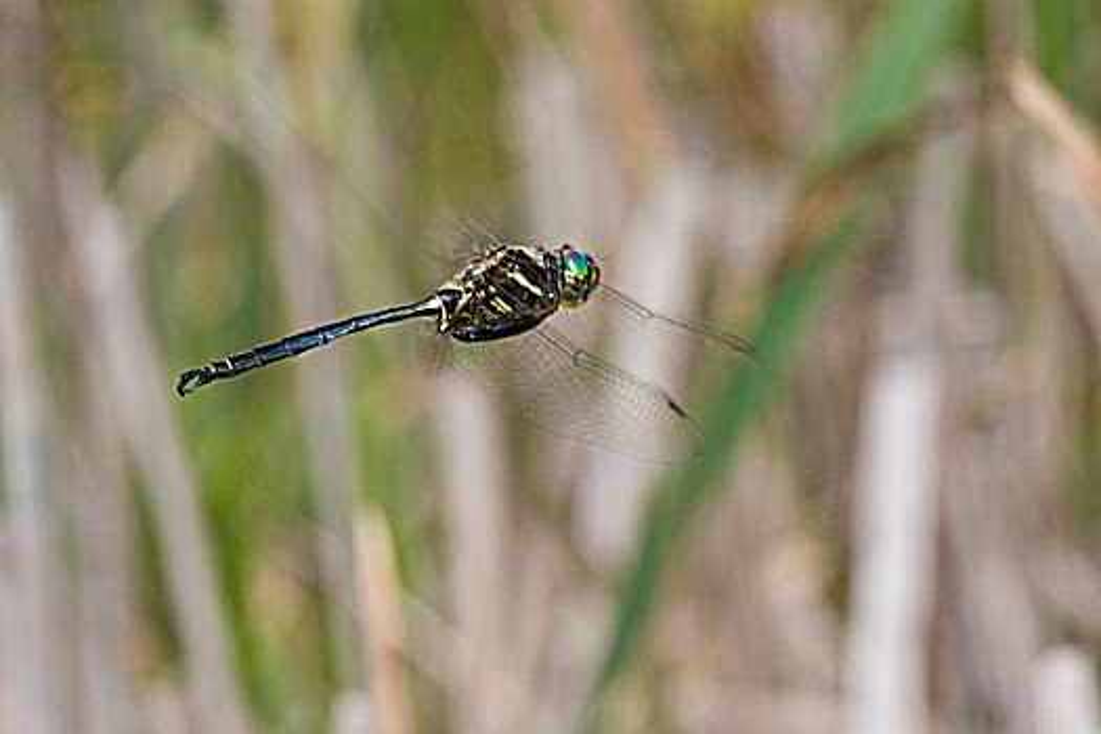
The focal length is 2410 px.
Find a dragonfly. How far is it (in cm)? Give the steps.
Location: (533, 347)
Edge pixels: (185, 372), (751, 355)
Apparent size = sqrt((751 - 185)^2 + (372 - 355)^2) = 566 px
Real size: about 6.7 cm
Depth = focal length * real size / apparent size = 2410 * 6.7 / 566 = 28.5 cm
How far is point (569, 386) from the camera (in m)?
0.286
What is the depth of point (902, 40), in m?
0.316
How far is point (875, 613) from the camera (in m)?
0.366
